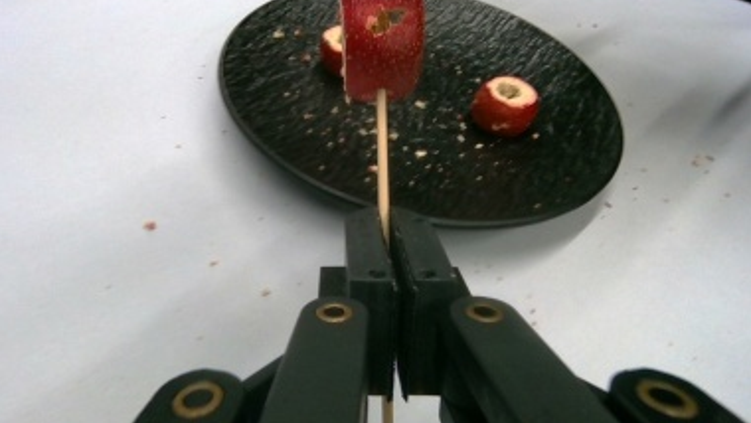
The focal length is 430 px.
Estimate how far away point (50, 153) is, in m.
0.192
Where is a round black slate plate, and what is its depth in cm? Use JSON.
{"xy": [477, 180], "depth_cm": 19.1}
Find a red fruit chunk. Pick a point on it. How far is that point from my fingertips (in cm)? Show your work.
Where the fingertips would meet: pixel (376, 248), depth ≈ 11.4 cm
Red fruit chunk: pixel (382, 6), depth ≈ 8.4 cm
Ahead = object depth - fingertip depth = 8.4 - 11.4 = -3.0 cm
Right of the fingertips ≈ -0.1 cm
Down from the fingertips ≈ -4.9 cm
Distance = √(ahead² + right² + down²) = √((-3.0)² + (-0.1)² + (-4.9)²) = 5.7 cm
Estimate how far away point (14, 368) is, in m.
0.134
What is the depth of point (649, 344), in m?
0.164
